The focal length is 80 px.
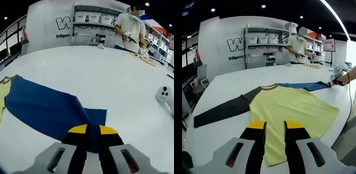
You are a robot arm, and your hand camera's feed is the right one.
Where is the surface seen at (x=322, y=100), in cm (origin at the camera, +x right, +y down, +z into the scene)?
(28.0, 7.4, 32.6)

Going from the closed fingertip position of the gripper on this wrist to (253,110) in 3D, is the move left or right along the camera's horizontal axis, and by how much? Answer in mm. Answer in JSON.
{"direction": "left", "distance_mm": 69}

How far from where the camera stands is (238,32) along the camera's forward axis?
2.005 metres

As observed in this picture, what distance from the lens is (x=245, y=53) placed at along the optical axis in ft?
7.721

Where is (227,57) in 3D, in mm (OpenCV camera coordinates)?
(-1429, -984, 2184)

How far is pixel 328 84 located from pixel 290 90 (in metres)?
0.327

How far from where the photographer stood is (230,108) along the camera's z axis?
32.0 centimetres

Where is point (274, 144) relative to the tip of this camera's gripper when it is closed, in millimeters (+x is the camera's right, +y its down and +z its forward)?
(6, 112, 48)

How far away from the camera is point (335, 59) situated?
10.345 feet

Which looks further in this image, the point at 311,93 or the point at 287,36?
the point at 287,36

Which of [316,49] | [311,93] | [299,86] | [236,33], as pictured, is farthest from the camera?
[316,49]

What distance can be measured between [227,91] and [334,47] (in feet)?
7.254

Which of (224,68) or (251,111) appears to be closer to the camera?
(251,111)

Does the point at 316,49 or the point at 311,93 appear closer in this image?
the point at 311,93

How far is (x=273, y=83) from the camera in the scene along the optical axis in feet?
1.867

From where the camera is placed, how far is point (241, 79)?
0.688m

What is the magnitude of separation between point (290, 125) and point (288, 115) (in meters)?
0.200

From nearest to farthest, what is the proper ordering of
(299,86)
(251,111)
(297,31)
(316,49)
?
(251,111) → (299,86) → (297,31) → (316,49)

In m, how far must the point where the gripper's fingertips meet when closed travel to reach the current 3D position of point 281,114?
0.176

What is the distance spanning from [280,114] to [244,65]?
2.626 m

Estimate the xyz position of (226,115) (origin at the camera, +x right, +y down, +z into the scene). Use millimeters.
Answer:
(-185, 121, 278)

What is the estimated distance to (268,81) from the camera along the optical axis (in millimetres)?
610

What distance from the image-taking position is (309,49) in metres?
3.020

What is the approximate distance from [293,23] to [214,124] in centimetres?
330.6

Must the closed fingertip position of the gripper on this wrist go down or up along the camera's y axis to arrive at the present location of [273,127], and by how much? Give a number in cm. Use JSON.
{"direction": "down", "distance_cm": 8.4}

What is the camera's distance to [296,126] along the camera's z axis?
0.086m

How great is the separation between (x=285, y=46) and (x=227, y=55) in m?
2.252
